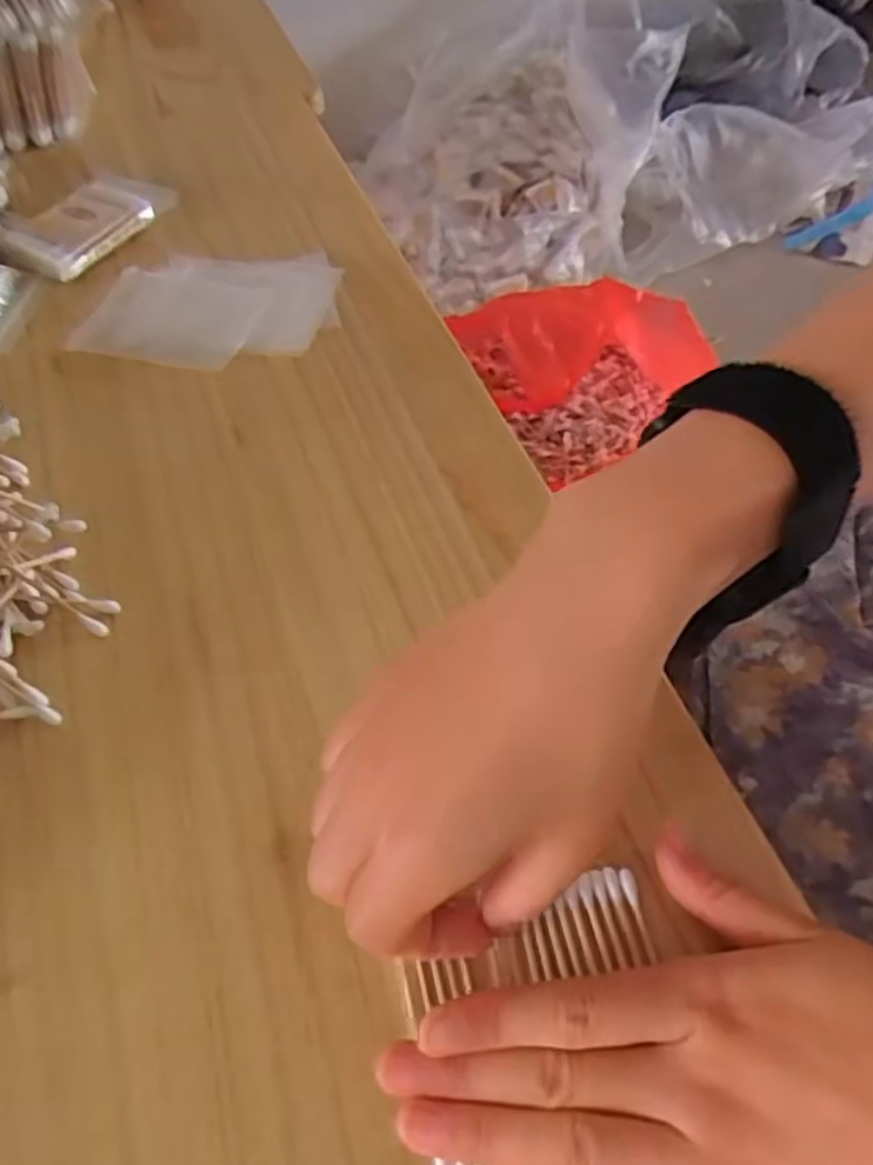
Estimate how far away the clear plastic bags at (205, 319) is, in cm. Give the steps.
Opposite edges: (81, 322), (336, 315)
True size ~ 13.7 cm
Apparent size = sqrt((336 - 81)**2 + (322 - 315)**2) = 255 px
Focal length ~ 820 px
Distance = focal length * true size / apparent size = 820 * 13.7 / 255 = 44.1 cm
